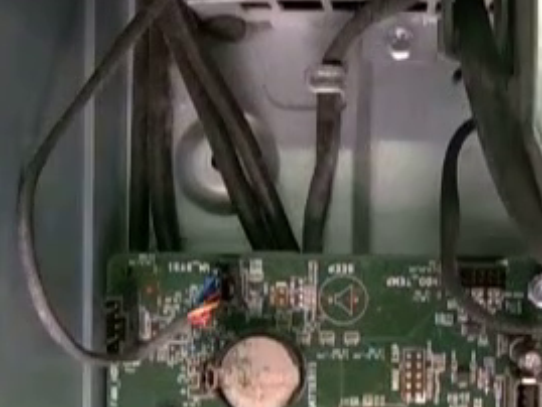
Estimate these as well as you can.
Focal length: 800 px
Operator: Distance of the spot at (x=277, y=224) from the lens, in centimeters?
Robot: 21.4 centimeters
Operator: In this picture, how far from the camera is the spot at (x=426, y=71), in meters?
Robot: 0.211 meters
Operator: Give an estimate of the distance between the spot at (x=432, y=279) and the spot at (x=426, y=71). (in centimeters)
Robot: 5.6 centimeters
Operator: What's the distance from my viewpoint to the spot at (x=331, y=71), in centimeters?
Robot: 21.2 centimeters
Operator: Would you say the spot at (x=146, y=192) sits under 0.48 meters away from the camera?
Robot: yes
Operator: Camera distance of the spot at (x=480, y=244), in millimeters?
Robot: 205 millimeters
